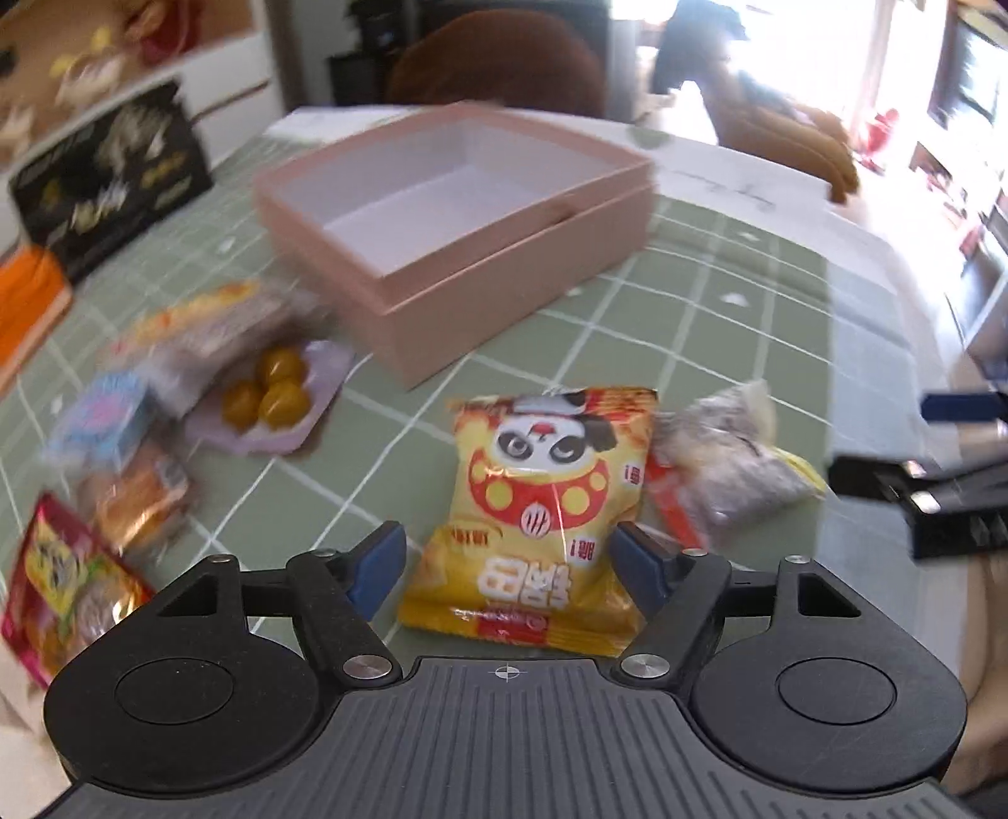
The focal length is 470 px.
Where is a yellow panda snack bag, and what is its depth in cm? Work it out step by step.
Position in the image: (551, 470)
Edge pixels: (518, 643), (535, 395)
Span in pixels = √((535 − 518)² + (643 − 395)²) = 249 px
True span ≈ 8.3 cm
Distance from the camera = focal length × true span / span in pixels = 470 × 8.3 / 249 = 15.7 cm
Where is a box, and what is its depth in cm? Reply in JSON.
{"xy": [435, 225], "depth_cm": 32.1}
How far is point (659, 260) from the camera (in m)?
0.287
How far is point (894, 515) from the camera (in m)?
0.169
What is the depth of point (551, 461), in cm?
15.2
